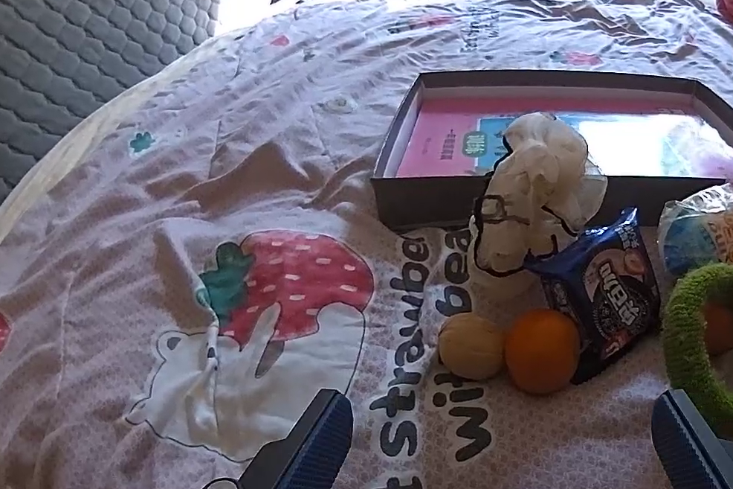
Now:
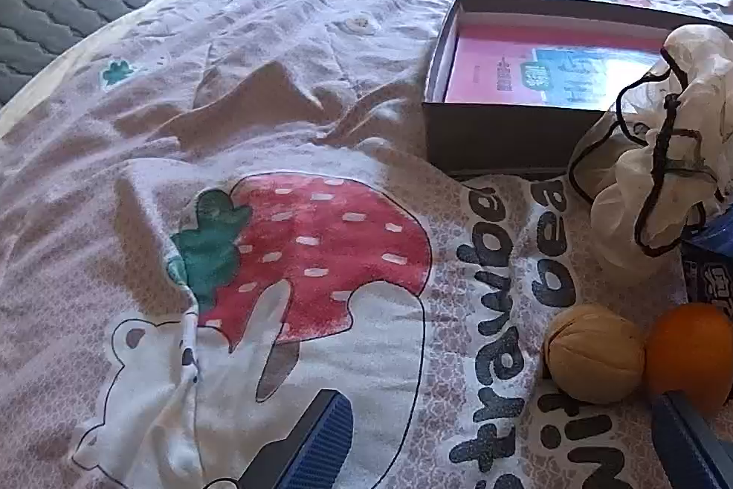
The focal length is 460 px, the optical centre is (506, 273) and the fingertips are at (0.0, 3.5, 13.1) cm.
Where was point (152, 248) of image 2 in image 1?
[185, 283]
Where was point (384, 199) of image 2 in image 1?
[344, 248]
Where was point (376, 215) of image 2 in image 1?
[338, 259]
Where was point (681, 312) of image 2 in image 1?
[529, 315]
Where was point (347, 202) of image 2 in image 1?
[319, 250]
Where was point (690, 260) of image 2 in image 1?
[544, 280]
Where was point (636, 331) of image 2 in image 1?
[498, 328]
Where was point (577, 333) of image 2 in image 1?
[451, 329]
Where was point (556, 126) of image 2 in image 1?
[466, 190]
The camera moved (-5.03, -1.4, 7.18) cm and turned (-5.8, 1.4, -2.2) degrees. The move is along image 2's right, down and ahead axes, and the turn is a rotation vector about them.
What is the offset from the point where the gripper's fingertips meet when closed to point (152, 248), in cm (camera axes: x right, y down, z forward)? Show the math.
Match in image 1: (185, 283)
Lens distortion: too large to triangulate
Estimated depth ≈ 15.0 cm
Right of the camera ≈ -14.8 cm
Down from the camera ≈ -1.0 cm
Offset = (right, down, depth) - fingertips = (-14.8, -1.0, 15.0) - (0.0, 3.5, 13.1) = (-14.8, -4.5, 1.9) cm
Between the fingers? no
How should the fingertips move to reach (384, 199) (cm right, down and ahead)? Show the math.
Match in image 1: (344, 248)
Lens distortion: too large to triangulate
Estimated depth ≈ 17.8 cm
Right of the camera ≈ -4.9 cm
Down from the camera ≈ -2.9 cm
Offset = (right, down, depth) - fingertips = (-4.9, -2.9, 17.8) - (0.0, 3.5, 13.1) = (-4.9, -6.4, 4.7) cm
Between the fingers? no
